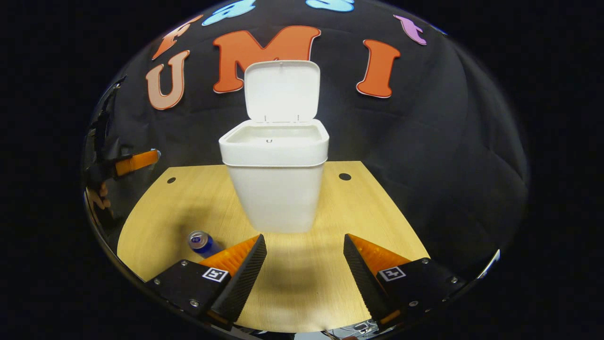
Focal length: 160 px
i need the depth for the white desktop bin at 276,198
30 cm

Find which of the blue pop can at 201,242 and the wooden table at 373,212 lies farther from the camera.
the wooden table

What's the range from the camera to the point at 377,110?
50 cm

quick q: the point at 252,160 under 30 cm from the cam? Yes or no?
yes

